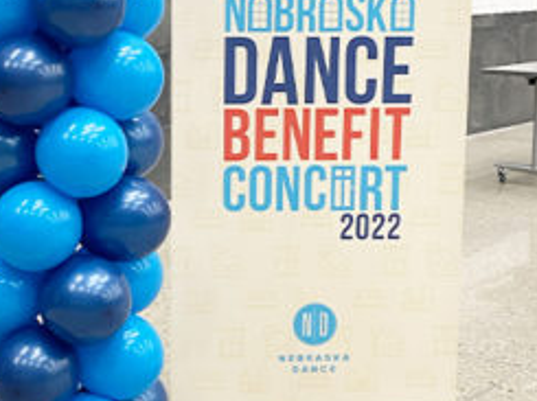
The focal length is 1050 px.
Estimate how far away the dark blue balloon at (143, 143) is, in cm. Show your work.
Opposite edges: (141, 114), (148, 172)
True span ~ 13.5 cm
Span in the image = sqrt((148 - 141)**2 + (172 - 114)**2) = 58 px
Distance from the camera = focal length * true span / span in the image = 1050 * 13.5 / 58 = 244.4 cm
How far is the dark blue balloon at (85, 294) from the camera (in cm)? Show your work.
Opposite edges: (85, 253), (85, 345)
True span ~ 19.9 cm
Span in the image = 345 - 253 = 92 px
Distance from the camera = focal length * true span / span in the image = 1050 * 19.9 / 92 = 227.1 cm
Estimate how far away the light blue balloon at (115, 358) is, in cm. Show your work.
Opposite edges: (84, 389), (160, 339)
True span ~ 20.6 cm
Span in the image = sqrt((160 - 84)**2 + (389 - 339)**2) = 91 px
Distance from the camera = focal length * true span / span in the image = 1050 * 20.6 / 91 = 237.7 cm
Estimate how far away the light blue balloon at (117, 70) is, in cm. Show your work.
Opposite edges: (72, 74), (164, 74)
True span ~ 20.1 cm
Span in the image = 164 - 72 = 92 px
Distance from the camera = focal length * true span / span in the image = 1050 * 20.1 / 92 = 229.4 cm
